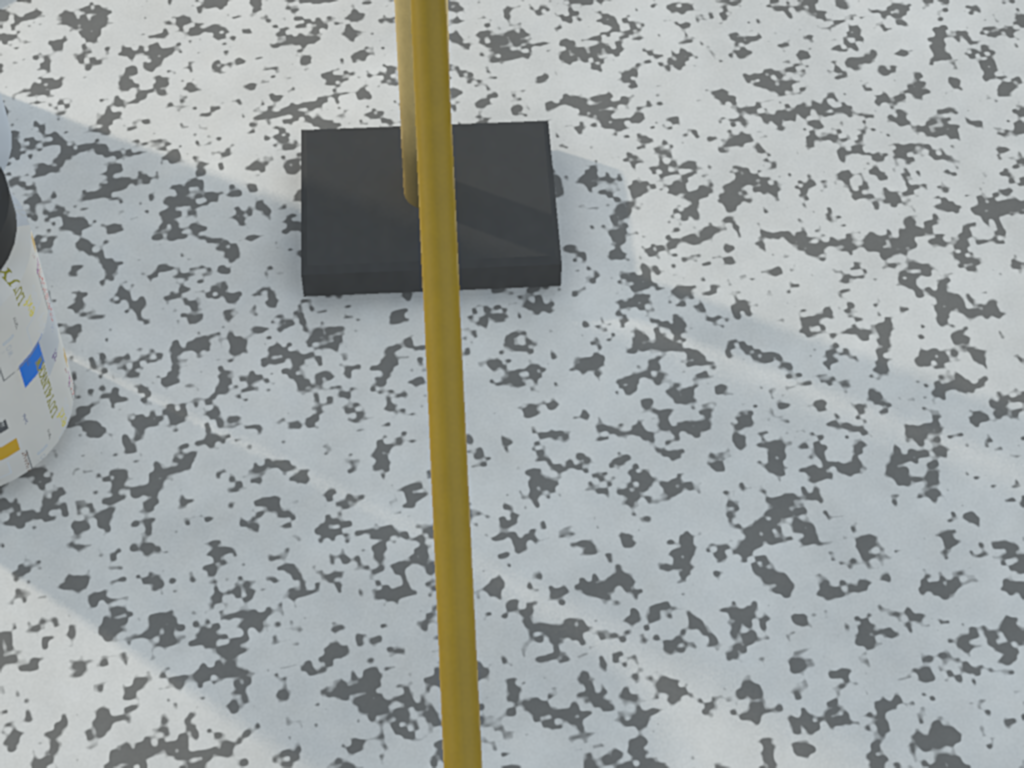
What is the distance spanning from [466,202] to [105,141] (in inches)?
5.09

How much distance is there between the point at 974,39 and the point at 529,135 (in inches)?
6.66

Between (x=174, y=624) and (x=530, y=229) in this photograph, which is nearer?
(x=174, y=624)

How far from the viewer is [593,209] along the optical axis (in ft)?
2.239

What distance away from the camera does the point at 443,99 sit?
1.188ft

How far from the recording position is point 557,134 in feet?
2.303

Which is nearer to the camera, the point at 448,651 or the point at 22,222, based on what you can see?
the point at 448,651

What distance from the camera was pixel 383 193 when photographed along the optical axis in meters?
0.666

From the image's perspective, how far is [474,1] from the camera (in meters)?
0.739

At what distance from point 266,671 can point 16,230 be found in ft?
0.459

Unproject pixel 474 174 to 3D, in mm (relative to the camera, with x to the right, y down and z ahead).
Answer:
(-12, -68, 671)

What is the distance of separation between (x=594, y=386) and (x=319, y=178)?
0.114 m

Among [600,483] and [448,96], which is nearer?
[448,96]

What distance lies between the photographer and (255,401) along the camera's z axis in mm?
636

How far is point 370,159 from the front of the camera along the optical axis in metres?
0.675

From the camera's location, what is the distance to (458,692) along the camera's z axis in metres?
0.337

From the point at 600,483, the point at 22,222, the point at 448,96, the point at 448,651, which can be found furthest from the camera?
the point at 600,483

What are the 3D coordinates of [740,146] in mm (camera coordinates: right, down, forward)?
(77, -80, 699)

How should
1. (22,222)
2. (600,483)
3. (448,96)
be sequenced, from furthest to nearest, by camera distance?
(600,483) → (22,222) → (448,96)

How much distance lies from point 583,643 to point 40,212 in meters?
0.236

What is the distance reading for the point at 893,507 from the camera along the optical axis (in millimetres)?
615

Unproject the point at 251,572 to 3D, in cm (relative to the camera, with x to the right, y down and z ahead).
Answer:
(-7.5, 5.5, 60.0)

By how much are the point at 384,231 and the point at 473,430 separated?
0.074 m
